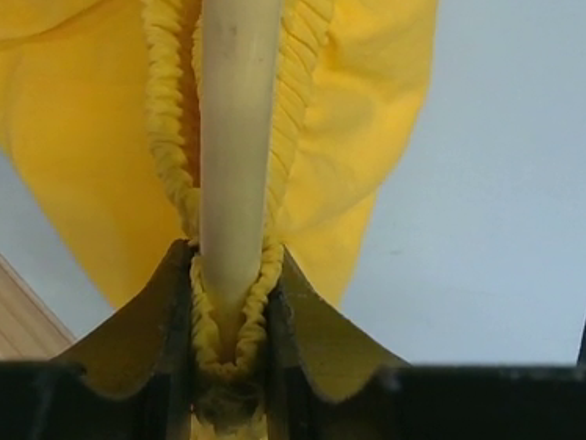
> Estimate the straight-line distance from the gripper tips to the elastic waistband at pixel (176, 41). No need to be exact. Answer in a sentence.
The elastic waistband at pixel (176, 41) sits 0.05 m from the gripper's fingertips.
